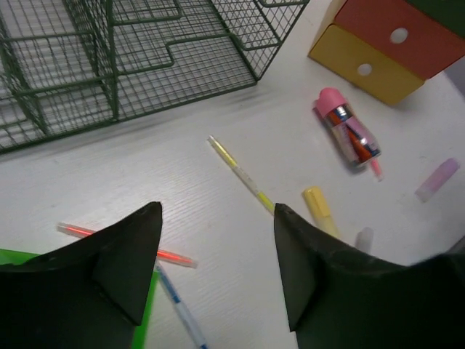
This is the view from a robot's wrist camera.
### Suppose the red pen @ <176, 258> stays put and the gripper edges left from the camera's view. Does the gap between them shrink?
Yes

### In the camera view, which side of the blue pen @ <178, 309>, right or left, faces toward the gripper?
Right

